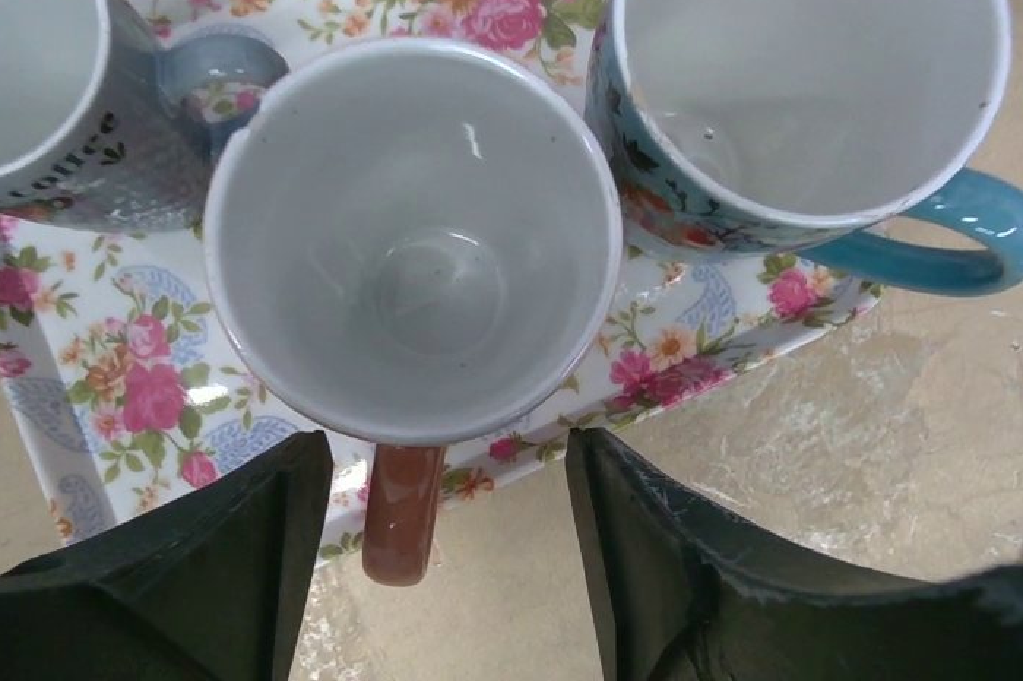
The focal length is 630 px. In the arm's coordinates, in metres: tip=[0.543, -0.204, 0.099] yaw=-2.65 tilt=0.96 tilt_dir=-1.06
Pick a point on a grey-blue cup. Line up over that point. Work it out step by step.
Grey-blue cup: pixel (795, 97)
Where the gripper would land: (451, 442)
Gap right in the image ≈ 0.099 m
Gap up in the image ≈ 0.100 m
Image right, in the arm's axes = (cos(yaw), sin(yaw)) = (cos(-2.65), sin(-2.65)) = (-0.882, -0.472)
Image up, in the arm's axes = (-sin(yaw), cos(yaw)) = (0.472, -0.882)
Move = gap right · image right + gap up · image up = 0.099 · (-0.882, -0.472) + 0.100 · (0.472, -0.882) = (-0.040, -0.135) m
New position = tip + move = (0.543, -0.204) + (-0.040, -0.135) = (0.503, -0.339) m
Distance to move = √((-0.040)² + (-0.135)²) = 0.141 m
Lined up before moving (within 0.02 m)? 0.141 ≥ 0.02, so no
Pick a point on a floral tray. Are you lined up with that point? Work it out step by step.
Floral tray: pixel (145, 414)
Where the gripper would land: (451, 442)
Gap right in the image ≈ -0.113 m
Gap up in the image ≈ 0.006 m
Image right, in the arm's axes = (cos(yaw), sin(yaw)) = (cos(-2.65), sin(-2.65)) = (-0.882, -0.472)
Image up, in the arm's axes = (-sin(yaw), cos(yaw)) = (0.472, -0.882)
Move = gap right · image right + gap up · image up = -0.113 · (-0.882, -0.472) + 0.006 · (0.472, -0.882) = (0.102, 0.048) m
New position = tip + move = (0.543, -0.204) + (0.102, 0.048) = (0.645, -0.156) m
Distance to move = √(0.102² + 0.048²) = 0.113 m
Lined up (within 0.02 m)? 0.113 ≥ 0.02, so no
